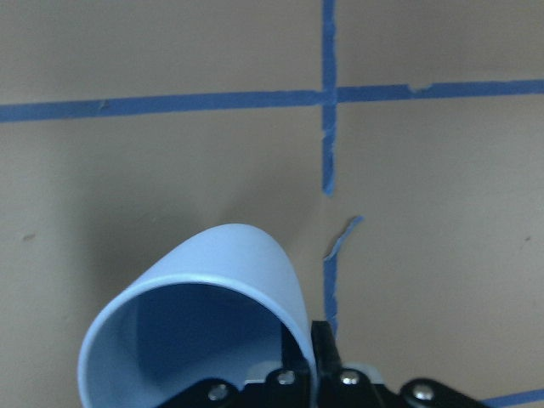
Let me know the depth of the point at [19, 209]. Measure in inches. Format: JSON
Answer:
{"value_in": 9.1}
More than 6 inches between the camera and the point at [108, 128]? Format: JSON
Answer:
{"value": true}
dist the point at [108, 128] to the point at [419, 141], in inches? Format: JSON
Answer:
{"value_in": 7.8}
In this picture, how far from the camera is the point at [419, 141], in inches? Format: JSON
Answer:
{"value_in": 10.4}
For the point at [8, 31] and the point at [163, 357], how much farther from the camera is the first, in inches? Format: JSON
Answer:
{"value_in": 1.5}
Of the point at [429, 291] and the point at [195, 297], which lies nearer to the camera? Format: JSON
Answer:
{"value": "point at [195, 297]"}
